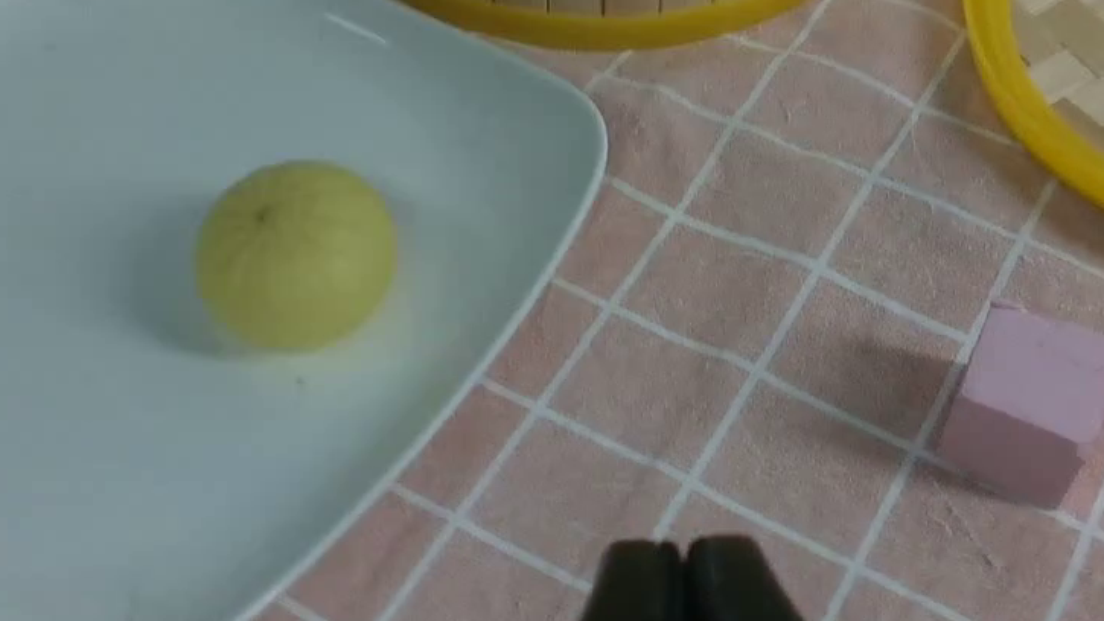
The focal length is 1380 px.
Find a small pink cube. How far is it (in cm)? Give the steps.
Position in the image: (1028, 408)
Endpoints: (997, 490), (1063, 322)
Size in the image = sqrt((1063 - 997)**2 + (490 - 322)**2) = 180 px
Physical size ~ 4.7 cm
Depth = focal length * physical size / size in the image = 1380 * 4.7 / 180 = 36.0 cm
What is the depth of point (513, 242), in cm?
40.4
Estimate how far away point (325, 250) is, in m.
0.363
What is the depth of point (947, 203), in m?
0.422
